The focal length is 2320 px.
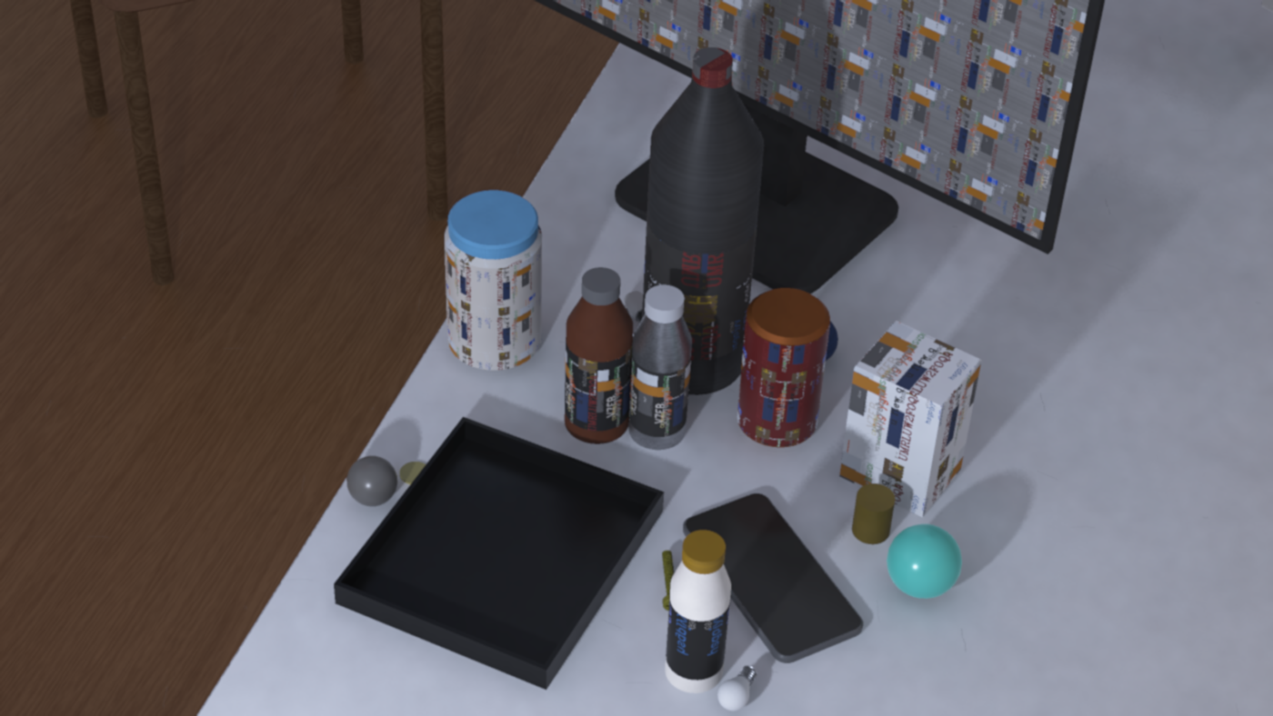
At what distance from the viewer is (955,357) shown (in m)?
1.785

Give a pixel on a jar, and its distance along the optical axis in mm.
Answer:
[494,280], 1858 mm

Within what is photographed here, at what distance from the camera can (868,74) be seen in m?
1.920

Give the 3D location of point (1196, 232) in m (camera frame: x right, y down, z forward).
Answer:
(0.507, -0.114, 2.098)

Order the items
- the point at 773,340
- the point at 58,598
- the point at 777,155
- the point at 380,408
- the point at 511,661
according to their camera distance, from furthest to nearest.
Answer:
1. the point at 380,408
2. the point at 58,598
3. the point at 777,155
4. the point at 773,340
5. the point at 511,661

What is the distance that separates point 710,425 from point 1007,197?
0.306 metres

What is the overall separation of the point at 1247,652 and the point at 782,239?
0.561 meters

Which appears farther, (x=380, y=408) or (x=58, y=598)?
(x=380, y=408)

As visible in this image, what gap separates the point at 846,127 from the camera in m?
1.970

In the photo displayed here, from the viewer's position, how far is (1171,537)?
1.824 metres

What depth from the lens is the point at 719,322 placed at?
187.0 centimetres

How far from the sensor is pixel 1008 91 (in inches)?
72.19

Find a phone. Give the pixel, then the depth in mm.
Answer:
(777, 580), 1767 mm

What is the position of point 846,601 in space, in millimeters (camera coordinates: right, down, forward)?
(159, 185, 1754)

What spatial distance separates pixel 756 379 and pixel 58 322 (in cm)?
141.9

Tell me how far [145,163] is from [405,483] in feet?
3.912

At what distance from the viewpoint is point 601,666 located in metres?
1.711

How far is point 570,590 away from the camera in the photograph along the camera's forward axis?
176.0 centimetres

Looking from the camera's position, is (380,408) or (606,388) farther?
(380,408)
